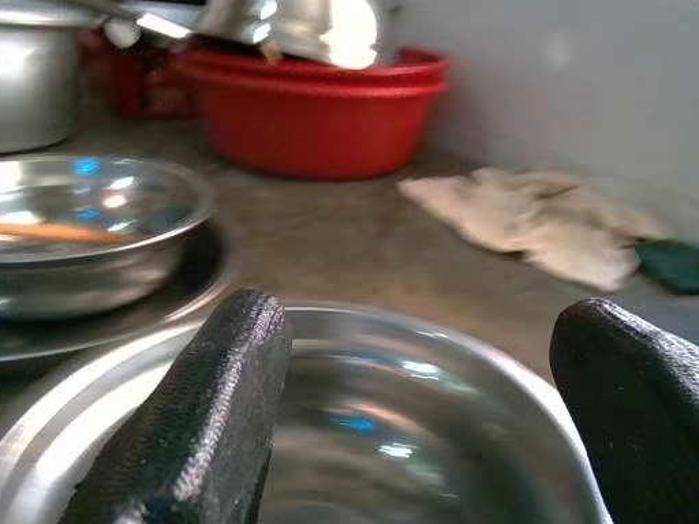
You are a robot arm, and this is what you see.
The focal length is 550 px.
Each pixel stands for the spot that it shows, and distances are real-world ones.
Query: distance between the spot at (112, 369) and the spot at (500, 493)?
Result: approx 125 millimetres
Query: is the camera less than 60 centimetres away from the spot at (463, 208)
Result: Yep.
